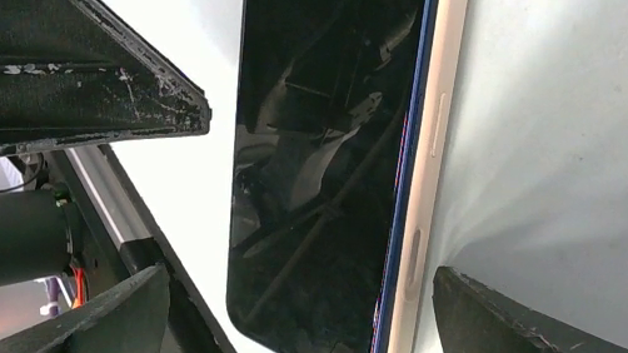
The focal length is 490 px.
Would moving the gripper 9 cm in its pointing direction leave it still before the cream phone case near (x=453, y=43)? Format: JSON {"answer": false}
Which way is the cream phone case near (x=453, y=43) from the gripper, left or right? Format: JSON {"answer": "right"}
